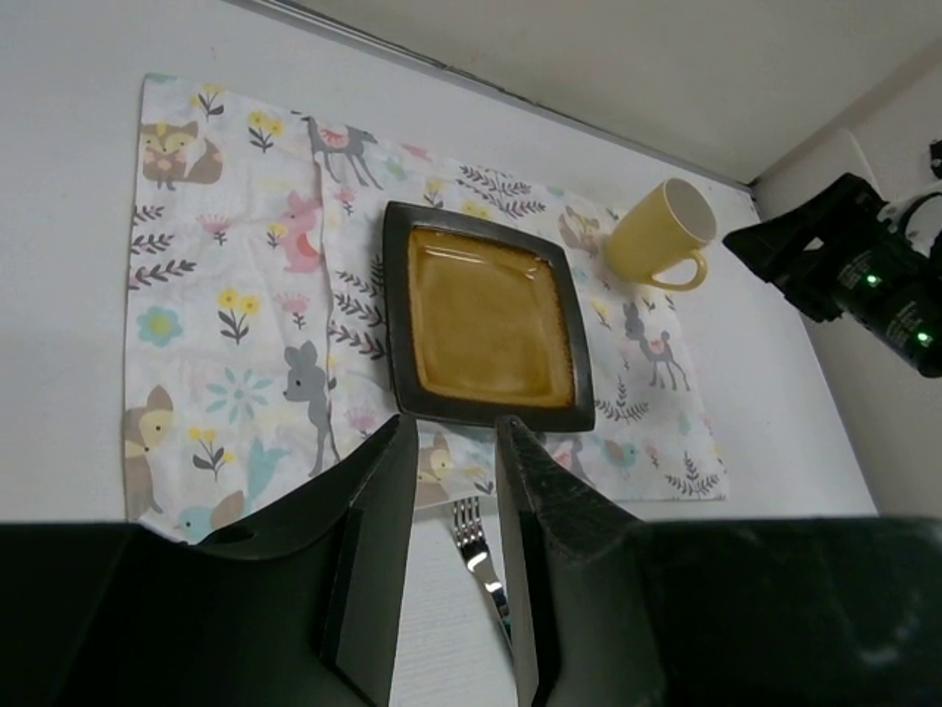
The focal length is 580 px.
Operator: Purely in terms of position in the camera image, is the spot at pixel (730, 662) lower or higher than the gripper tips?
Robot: lower
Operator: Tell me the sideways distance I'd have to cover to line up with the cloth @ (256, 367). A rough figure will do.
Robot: left 6 inches
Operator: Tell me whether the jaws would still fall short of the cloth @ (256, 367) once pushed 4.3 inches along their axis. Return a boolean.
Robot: true
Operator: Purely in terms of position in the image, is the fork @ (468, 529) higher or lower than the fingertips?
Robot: lower
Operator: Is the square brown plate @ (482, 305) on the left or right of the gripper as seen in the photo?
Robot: right
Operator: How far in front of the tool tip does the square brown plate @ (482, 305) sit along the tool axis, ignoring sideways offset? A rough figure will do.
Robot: 11 inches
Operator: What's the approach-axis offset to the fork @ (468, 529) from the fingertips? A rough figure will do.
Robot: 4 inches
